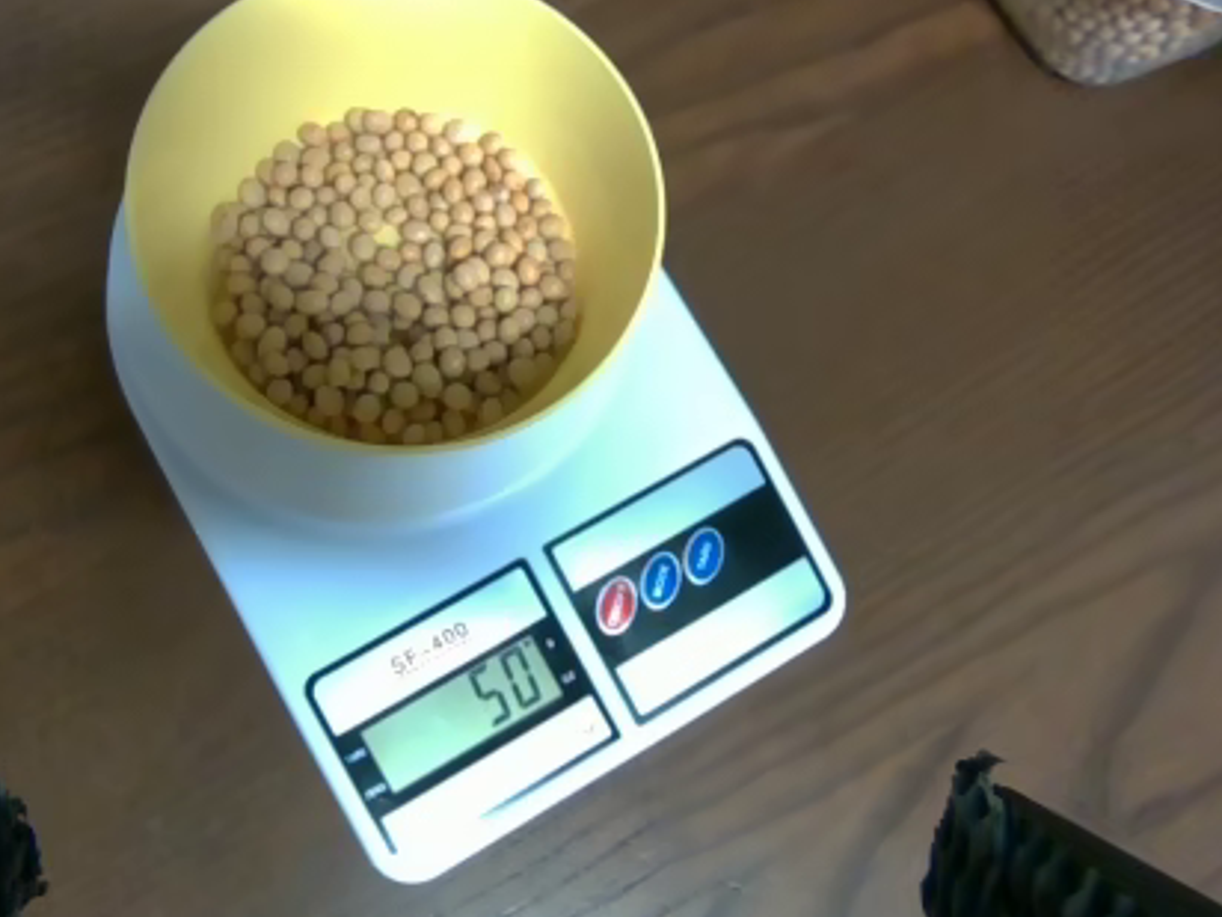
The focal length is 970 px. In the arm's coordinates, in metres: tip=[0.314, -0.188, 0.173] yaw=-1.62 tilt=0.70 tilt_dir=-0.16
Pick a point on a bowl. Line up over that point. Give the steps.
Bowl: at (176, 120)
Spot straight below the gripper: (422, 775)
Offset right in the image ≈ -0.061 m
Offset up in the image ≈ 0.141 m
Image right, in the arm's axes = (cos(yaw), sin(yaw)) = (cos(-1.62), sin(-1.62)) = (-0.049, -0.999)
Image up, in the arm's axes = (-sin(yaw), cos(yaw)) = (0.999, -0.049)
Move = offset right * image right + offset up * image up = -0.061 * (-0.049, -0.999) + 0.141 * (0.999, -0.049) = (0.144, 0.054) m
Target = tip + move = (0.314, -0.188) + (0.144, 0.054) = (0.458, -0.134) m
Length of the move = sqrt(0.144^2 + 0.054^2) = 0.154 m
Lined up before the move (within 0.02 m)? 0.154 >= 0.02, so no
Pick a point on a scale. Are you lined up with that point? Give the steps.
Scale: at (277, 544)
Spot straight below the gripper: (422, 775)
Offset right in the image ≈ -0.039 m
Offset up in the image ≈ 0.057 m
Image right, in the arm's axes = (cos(yaw), sin(yaw)) = (cos(-1.62), sin(-1.62)) = (-0.049, -0.999)
Image up, in the arm's axes = (-sin(yaw), cos(yaw)) = (0.999, -0.049)
Move = offset right * image right + offset up * image up = -0.039 * (-0.049, -0.999) + 0.057 * (0.999, -0.049) = (0.059, 0.036) m
Target = tip + move = (0.314, -0.188) + (0.059, 0.036) = (0.373, -0.152) m
Length of the move = sqrt(0.059^2 + 0.036^2) = 0.069 m
Lined up (within 0.02 m)? 0.069 >= 0.02, so no
